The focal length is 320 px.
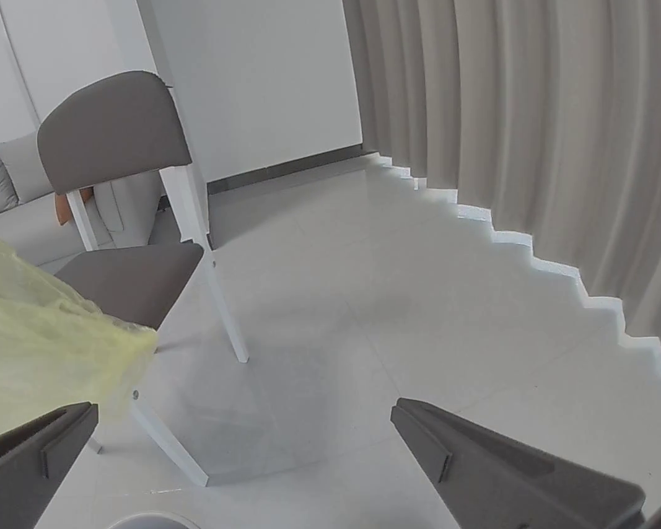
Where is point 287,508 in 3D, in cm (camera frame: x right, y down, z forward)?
(-6.0, 50.2, 57.0)

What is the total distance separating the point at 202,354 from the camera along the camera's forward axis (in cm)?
92.4

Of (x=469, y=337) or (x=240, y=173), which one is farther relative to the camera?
(x=240, y=173)

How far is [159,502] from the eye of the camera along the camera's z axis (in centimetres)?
55.4

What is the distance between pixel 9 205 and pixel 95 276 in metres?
1.669

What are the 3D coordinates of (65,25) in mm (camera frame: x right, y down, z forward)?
(-1483, -1467, 1174)

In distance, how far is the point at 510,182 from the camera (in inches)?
44.83

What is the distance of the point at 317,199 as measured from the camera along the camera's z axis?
1743mm

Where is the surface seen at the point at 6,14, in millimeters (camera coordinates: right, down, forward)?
(-1889, -1600, 961)

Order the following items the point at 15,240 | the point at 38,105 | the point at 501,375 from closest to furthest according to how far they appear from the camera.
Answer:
the point at 501,375
the point at 15,240
the point at 38,105

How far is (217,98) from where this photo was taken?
172.0cm

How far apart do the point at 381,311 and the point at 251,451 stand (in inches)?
21.97

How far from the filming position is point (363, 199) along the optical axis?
1684 mm

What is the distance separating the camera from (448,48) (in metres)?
1.182

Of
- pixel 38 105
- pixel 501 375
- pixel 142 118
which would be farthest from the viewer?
pixel 38 105

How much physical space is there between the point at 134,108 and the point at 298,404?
30.09 inches

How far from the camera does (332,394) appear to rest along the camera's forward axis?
79.7cm

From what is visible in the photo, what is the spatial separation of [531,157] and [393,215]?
644mm

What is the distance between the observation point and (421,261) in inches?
47.59

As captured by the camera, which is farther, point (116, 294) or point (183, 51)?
point (183, 51)

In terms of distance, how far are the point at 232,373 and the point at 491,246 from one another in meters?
1.044

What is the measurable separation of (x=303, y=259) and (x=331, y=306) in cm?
30.1

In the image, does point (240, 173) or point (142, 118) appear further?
point (240, 173)
